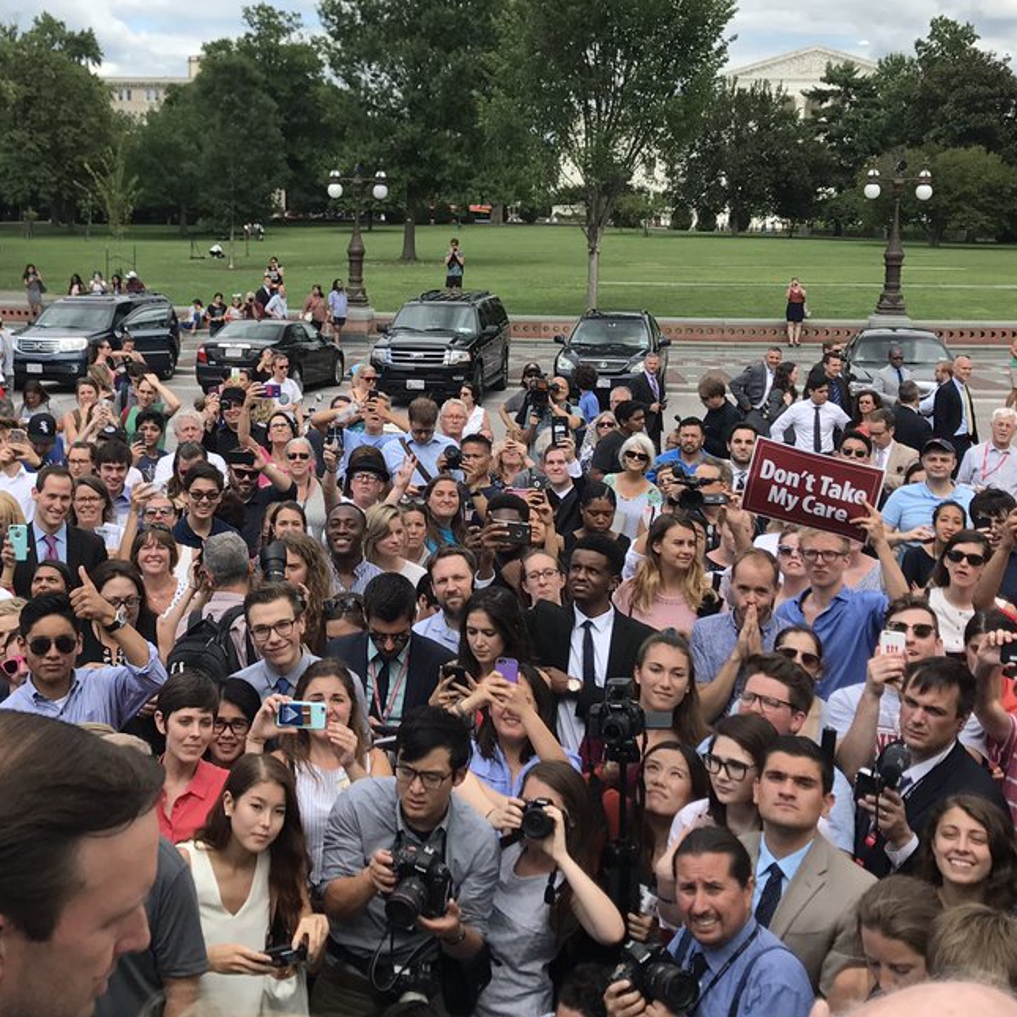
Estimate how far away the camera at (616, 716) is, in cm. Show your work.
Opposite edges: (616, 678), (616, 763)
True size ~ 29.2 cm
Size in the image = 763 - 678 = 85 px
Focal length ~ 1340 px
Depth = focal length * true size / size in the image = 1340 * 29.2 / 85 = 460.3 cm
